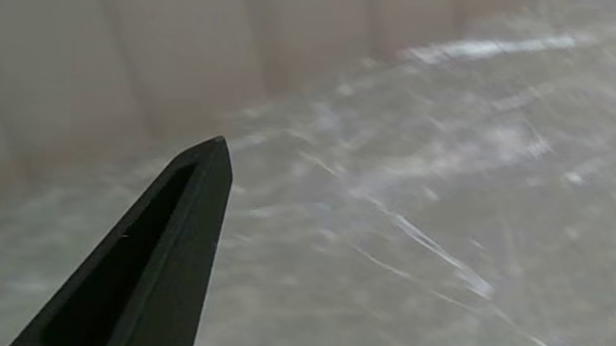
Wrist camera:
If you stretched a string from the spot at (568, 7) straight to the spot at (557, 119), how long would it be? Tell me briefly.
About 6.6 inches apart.

For this image, determine the depth of the spot at (392, 132). Answer in a sentence.
It's about 16.3 inches away.

Where along the depth axis is the spot at (38, 38), counting from the camera? Tell me briefly.
15.2 inches, roughly.

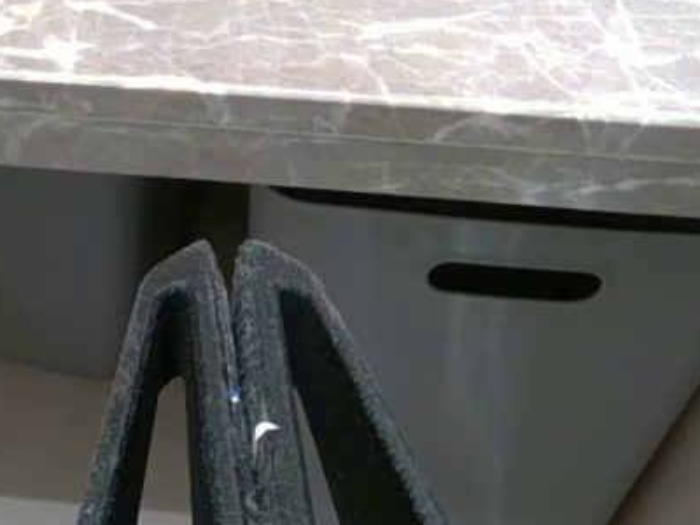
If you stretched a string from the spot at (597, 37) straight to the grey storage bin at (515, 384), how long would it be? Tell me briefly.
About 9.8 inches apart.

For this image, determine the depth of the spot at (398, 172). Answer in a sentence.
It's about 14.9 inches away.

Where along the depth axis is the grey storage bin at (515, 384), counting from the camera? Tell me briefly.
24.0 inches, roughly.

